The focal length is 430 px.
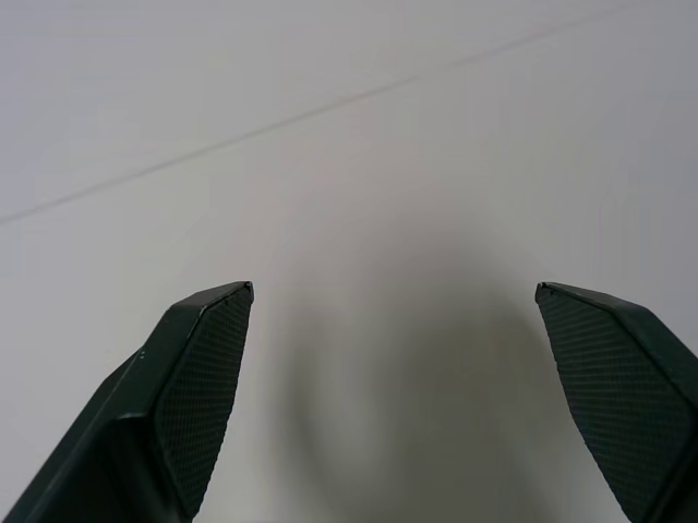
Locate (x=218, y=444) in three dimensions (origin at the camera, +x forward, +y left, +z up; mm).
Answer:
(77, 24, -33)

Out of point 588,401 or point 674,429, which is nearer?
point 674,429

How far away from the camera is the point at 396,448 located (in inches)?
5.17

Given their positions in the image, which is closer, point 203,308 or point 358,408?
point 203,308

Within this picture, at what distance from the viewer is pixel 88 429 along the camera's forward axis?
0.183 ft

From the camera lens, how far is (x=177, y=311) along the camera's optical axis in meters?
0.07

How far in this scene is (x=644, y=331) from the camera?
0.07 meters

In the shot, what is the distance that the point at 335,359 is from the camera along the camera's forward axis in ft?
0.49

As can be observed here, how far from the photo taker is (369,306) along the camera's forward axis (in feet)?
0.53

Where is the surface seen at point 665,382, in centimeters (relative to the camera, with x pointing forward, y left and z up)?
(6.1, -4.5, -1.7)

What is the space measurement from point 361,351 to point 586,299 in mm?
84

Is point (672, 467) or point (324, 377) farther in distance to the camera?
point (324, 377)

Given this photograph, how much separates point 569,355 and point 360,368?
75 millimetres

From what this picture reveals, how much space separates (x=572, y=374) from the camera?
0.09m

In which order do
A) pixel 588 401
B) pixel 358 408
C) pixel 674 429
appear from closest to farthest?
pixel 674 429, pixel 588 401, pixel 358 408

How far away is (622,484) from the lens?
0.07m

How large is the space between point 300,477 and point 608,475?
83 mm

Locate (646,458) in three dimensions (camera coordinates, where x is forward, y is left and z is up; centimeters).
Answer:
(6.5, -4.5, -3.0)

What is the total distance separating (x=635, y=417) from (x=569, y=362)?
21 mm

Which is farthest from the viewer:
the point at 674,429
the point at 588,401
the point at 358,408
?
the point at 358,408

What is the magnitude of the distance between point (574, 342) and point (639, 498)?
1.14 inches

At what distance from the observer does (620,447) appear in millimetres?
71
